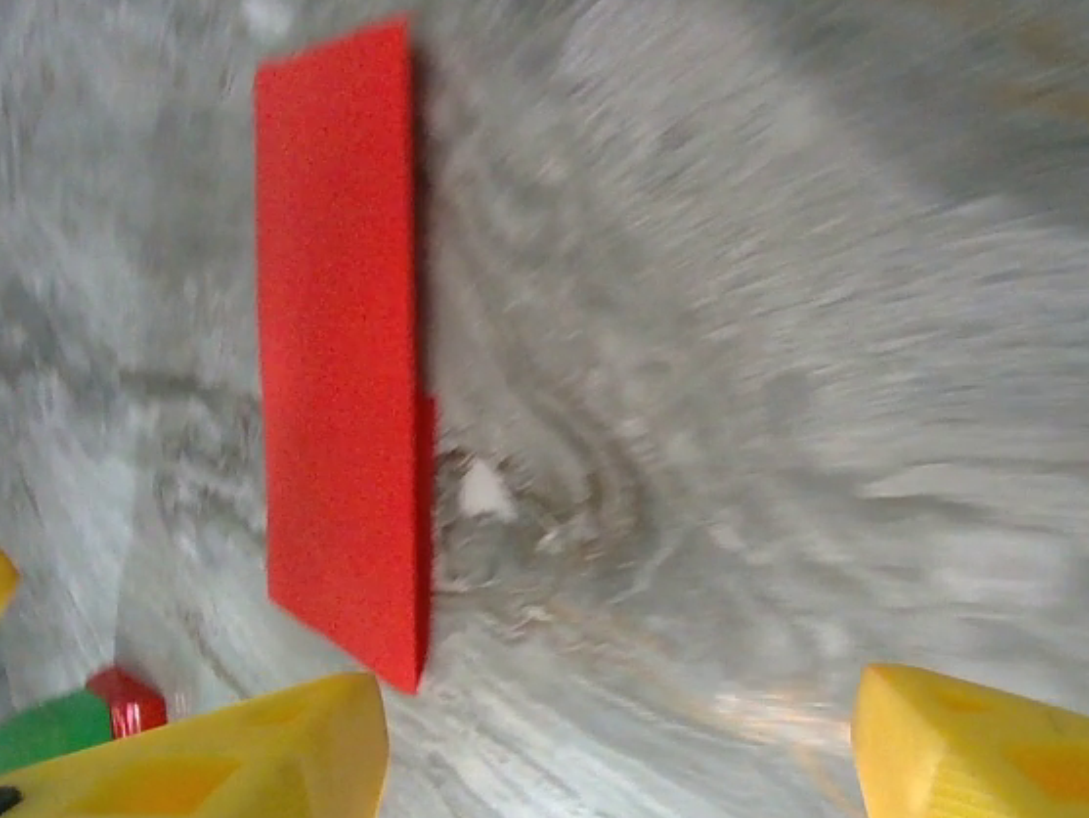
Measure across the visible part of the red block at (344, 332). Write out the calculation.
Physical size ≈ 19.9 cm
Edge pixels: (334, 42), (357, 656)
Apparent size = √((357 − 334)² + (656 − 42)²) = 614 px
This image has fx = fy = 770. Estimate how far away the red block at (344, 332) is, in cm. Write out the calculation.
Depth = focal length × physical size / apparent size = 770 × 19.9 / 614 = 25.0 cm
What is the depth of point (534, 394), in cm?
20.2
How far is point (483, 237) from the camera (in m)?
0.206
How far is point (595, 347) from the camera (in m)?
0.188
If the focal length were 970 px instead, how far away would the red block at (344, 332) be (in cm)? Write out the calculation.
Depth = focal length × physical size / apparent size = 970 × 19.9 / 614 = 31.4 cm
